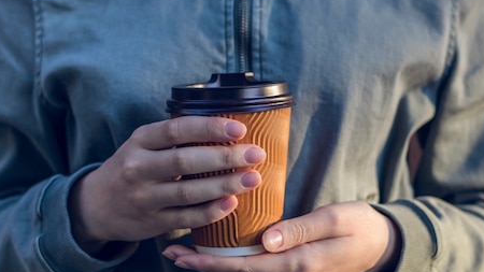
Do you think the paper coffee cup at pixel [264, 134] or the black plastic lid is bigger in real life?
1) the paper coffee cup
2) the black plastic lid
1

